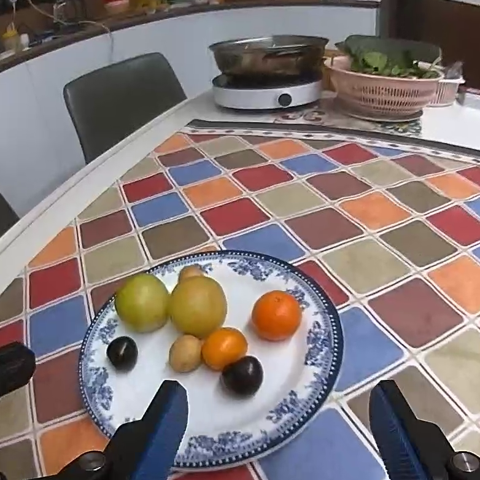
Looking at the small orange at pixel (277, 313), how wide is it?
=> 39 millimeters
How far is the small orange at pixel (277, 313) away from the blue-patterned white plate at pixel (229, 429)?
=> 97 millimeters
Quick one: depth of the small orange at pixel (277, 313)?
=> 294 millimeters
